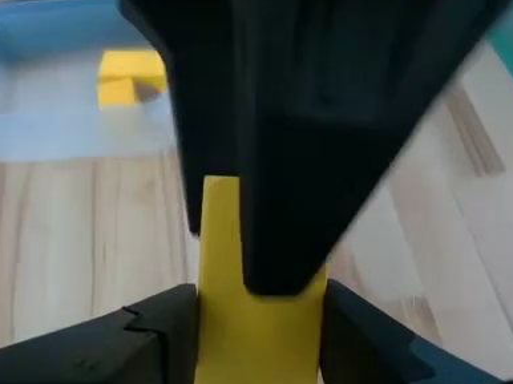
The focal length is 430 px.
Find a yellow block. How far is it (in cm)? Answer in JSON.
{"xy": [259, 334], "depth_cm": 9.9}
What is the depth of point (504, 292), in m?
0.278
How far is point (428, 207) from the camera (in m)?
0.310
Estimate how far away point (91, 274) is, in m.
0.321
